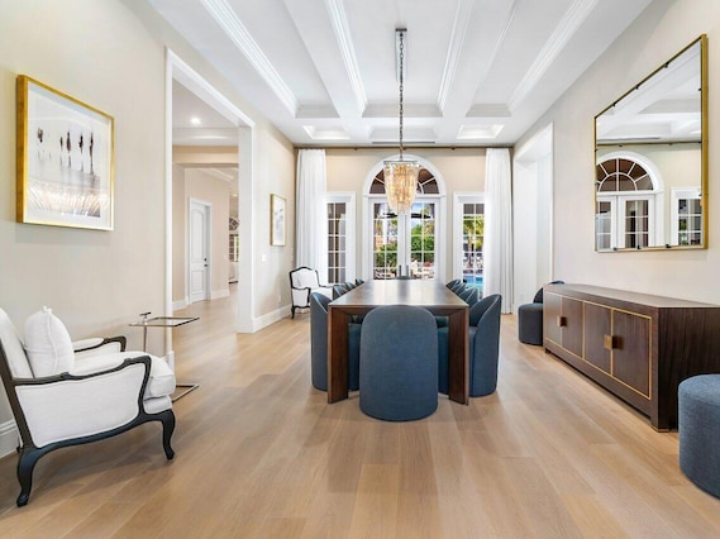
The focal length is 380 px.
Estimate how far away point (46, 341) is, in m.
1.768
